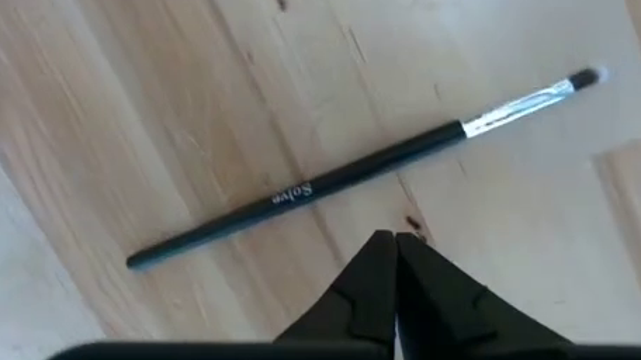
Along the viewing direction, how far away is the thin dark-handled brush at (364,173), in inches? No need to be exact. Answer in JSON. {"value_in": 5}
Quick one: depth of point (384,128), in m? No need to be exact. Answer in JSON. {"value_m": 0.12}
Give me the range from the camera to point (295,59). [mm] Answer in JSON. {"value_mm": 122}
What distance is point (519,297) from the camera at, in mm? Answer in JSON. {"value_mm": 132}
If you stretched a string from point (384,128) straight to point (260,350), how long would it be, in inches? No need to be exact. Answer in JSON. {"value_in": 4}
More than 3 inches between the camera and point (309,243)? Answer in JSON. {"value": true}
